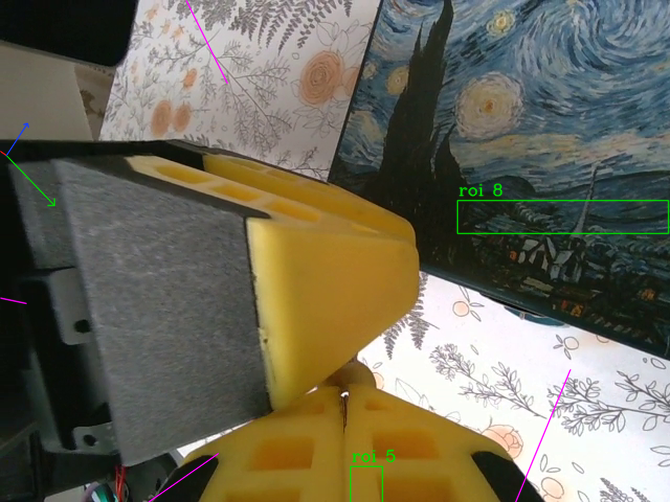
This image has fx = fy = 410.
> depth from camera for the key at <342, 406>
0.081 metres
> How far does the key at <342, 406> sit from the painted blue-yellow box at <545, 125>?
0.105 metres
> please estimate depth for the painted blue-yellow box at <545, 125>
0.126 metres
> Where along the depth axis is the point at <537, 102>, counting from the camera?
0.129 metres
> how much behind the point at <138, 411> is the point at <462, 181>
0.068 metres
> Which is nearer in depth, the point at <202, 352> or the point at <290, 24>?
the point at <202, 352>
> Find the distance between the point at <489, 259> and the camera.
0.132 metres
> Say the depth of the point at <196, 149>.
0.117 metres
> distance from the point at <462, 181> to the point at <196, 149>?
0.087 metres
